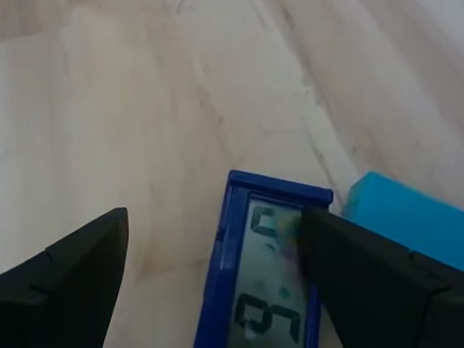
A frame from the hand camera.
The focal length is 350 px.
In the tool frame, the blue digital clock is offset from the fingertips by 1 centimeter to the right, 2 centimeters down and 2 centimeters back.
Straight-line range from the fingertips to the teal plastic block: 5 centimeters.
